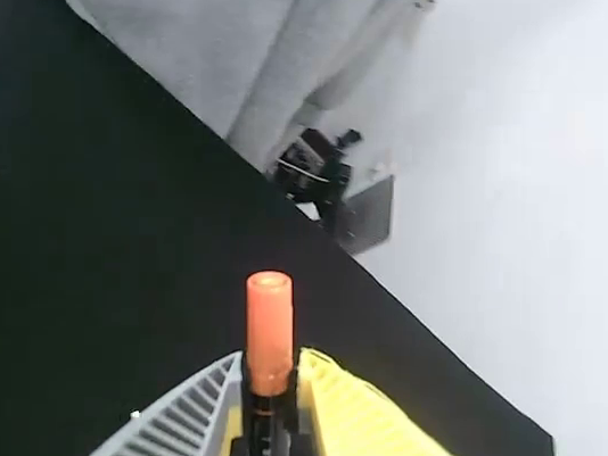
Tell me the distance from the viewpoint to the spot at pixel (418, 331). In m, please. 0.603 m
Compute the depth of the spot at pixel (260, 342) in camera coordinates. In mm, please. 123 mm
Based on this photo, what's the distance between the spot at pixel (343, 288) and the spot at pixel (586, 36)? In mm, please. 935 mm
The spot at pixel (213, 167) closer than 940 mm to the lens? yes
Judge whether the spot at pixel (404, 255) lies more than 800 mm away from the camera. yes
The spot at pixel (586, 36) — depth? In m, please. 1.118 m
